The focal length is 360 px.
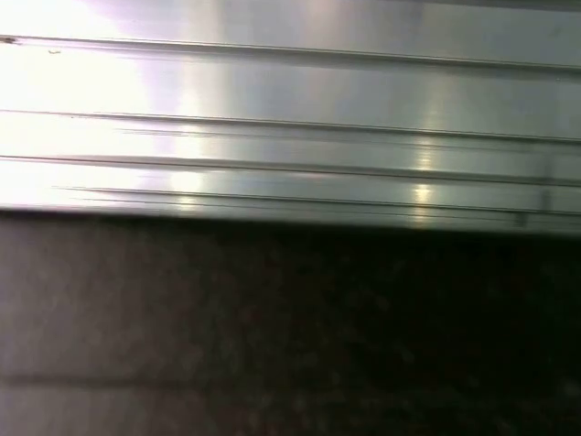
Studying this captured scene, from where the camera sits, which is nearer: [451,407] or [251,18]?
[451,407]

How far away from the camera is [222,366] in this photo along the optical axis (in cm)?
15.9

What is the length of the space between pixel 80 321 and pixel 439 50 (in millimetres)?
227

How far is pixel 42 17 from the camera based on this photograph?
0.191 m

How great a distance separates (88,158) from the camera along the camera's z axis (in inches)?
7.80

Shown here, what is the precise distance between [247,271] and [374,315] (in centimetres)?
6.1

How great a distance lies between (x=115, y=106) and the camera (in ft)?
0.639

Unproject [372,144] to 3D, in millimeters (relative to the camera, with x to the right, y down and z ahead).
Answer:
(45, -40, 198)

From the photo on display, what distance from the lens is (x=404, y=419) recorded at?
0.524ft

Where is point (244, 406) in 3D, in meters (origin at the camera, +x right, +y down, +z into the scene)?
(-0.020, 0.081, 0.155)

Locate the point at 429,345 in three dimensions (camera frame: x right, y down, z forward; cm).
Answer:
(6.3, 5.8, 16.2)

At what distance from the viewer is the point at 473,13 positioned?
0.637 feet

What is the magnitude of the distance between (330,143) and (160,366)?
0.139 meters

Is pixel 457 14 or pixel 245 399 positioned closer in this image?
pixel 245 399

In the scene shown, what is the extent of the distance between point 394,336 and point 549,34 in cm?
18.1

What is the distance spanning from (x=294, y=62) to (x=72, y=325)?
171mm

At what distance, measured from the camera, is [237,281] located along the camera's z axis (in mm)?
166

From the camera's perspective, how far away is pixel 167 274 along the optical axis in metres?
0.170

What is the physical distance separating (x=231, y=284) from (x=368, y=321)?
0.210 ft

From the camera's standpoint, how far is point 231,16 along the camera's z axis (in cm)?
19.3

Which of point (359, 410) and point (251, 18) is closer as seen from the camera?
point (359, 410)
